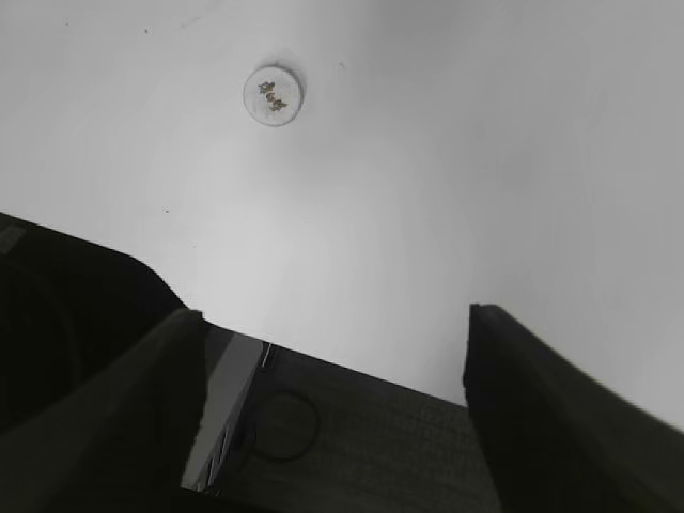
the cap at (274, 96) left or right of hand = left
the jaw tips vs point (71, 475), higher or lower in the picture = higher
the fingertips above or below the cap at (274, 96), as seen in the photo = below
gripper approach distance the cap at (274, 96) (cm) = 16.8
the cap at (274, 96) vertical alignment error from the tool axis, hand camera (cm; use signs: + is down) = -2.9
